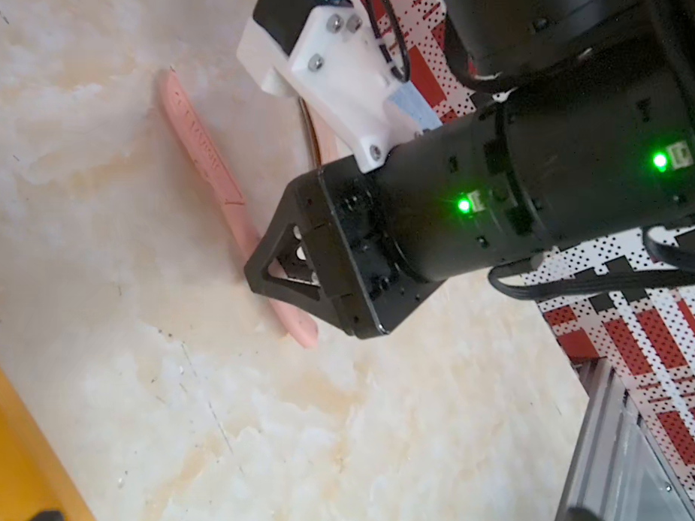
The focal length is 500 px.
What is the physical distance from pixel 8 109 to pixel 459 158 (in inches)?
8.13

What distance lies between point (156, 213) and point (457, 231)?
0.159m

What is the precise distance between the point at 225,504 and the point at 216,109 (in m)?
0.215

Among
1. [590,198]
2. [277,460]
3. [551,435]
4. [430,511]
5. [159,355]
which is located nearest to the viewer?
[590,198]

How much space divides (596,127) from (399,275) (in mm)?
86

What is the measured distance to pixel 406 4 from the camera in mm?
553

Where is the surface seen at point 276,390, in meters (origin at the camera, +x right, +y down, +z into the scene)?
(-0.040, 0.067, 0.278)

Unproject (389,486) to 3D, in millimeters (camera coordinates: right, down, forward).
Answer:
(24, 128, 312)

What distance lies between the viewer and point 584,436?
503mm

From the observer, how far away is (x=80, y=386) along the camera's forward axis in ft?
0.688

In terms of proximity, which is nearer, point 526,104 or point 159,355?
point 526,104

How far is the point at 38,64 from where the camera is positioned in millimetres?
242

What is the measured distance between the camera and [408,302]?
20.9 centimetres

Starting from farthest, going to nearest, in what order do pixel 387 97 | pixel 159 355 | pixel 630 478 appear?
pixel 630 478 > pixel 159 355 > pixel 387 97

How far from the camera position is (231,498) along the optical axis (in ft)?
0.789

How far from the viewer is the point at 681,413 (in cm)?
58.0

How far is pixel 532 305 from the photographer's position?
518 millimetres

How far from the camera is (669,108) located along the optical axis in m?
0.144

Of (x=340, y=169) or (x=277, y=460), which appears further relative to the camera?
(x=277, y=460)

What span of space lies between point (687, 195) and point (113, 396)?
22.2cm

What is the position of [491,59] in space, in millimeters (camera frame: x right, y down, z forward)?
(43, -57, 156)

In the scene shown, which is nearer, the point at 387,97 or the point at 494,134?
the point at 494,134

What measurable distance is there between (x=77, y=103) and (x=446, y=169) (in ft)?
0.631
